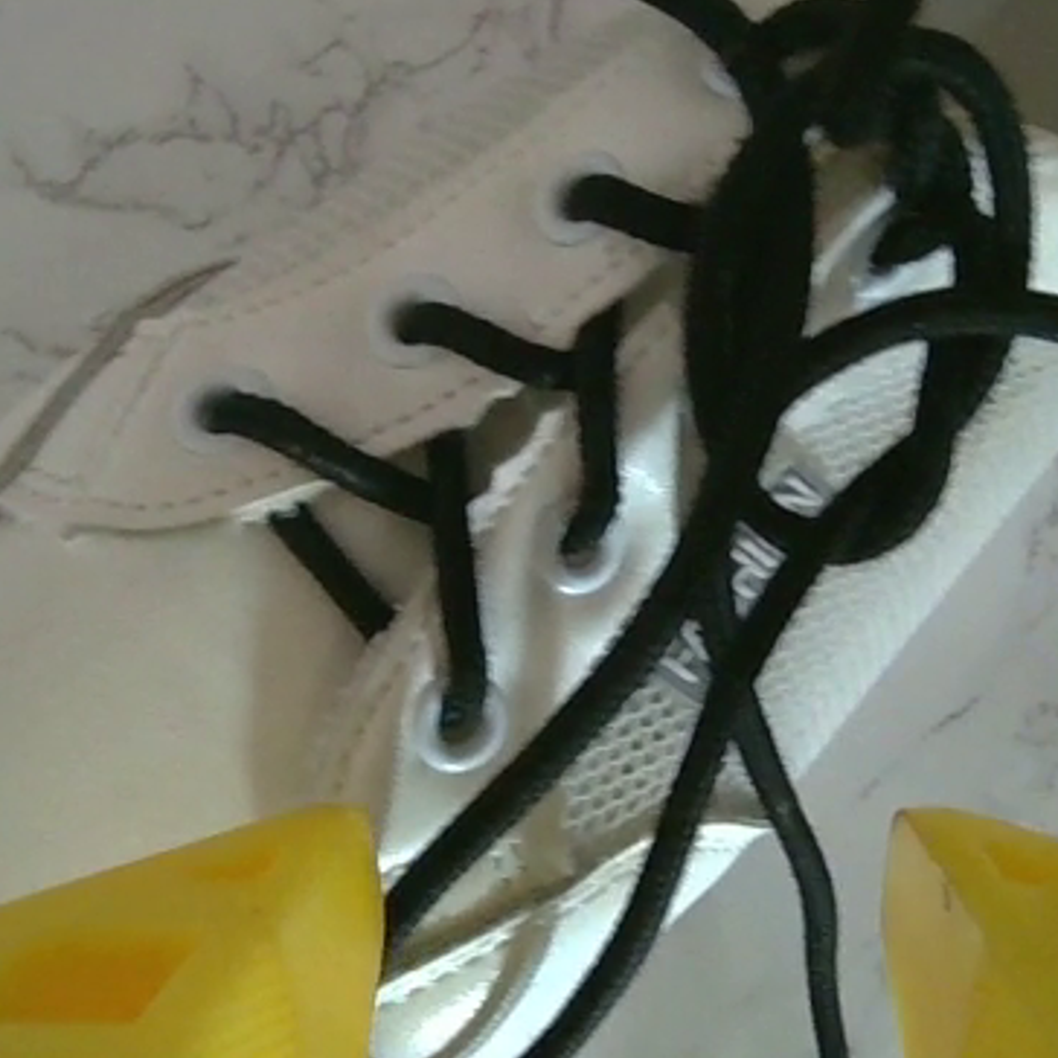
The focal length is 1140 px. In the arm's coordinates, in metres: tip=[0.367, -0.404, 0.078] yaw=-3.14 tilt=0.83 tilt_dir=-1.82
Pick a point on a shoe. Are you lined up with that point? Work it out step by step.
Shoe: at (45, 664)
Going straight down, the gripper lands at: (604, 864)
Gap right in the picture ≈ -0.050 m
Gap up in the picture ≈ 0.015 m
Picture right, in the arm's axes = (cos(yaw), sin(yaw)) = (cos(-3.14), sin(-3.14)) = (-1.000, -0.002)
Picture up, in the arm's axes = (-sin(yaw), cos(yaw)) = (0.002, -1.000)
Move = gap right × picture right + gap up × picture up = -0.050 × (-1.000, -0.002) + 0.015 × (0.002, -1.000) = (0.050, -0.015) m
Target = tip + move = (0.367, -0.404) + (0.050, -0.015) = (0.417, -0.419) m
Distance to move = √(0.050² + (-0.015)²) = 0.052 m
Lined up (within 0.02 m)? 0.052 ≥ 0.02, so no
